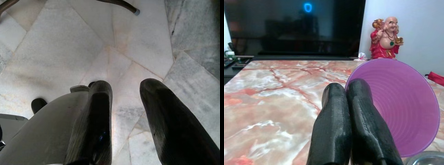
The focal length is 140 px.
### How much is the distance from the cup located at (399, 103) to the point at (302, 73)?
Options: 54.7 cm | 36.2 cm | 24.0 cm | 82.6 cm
54.7 cm

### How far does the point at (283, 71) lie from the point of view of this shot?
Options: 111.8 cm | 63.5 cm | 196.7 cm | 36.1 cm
63.5 cm

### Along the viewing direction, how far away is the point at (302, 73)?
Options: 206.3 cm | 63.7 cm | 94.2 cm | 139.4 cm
63.7 cm

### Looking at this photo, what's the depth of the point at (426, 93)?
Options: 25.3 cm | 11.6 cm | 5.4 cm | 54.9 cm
11.6 cm

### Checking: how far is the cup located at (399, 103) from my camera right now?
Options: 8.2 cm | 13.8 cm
13.8 cm

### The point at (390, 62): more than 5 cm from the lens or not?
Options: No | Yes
Yes

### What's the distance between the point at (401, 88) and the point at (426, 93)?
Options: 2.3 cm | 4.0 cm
2.3 cm

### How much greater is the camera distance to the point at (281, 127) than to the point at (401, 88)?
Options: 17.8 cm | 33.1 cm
17.8 cm

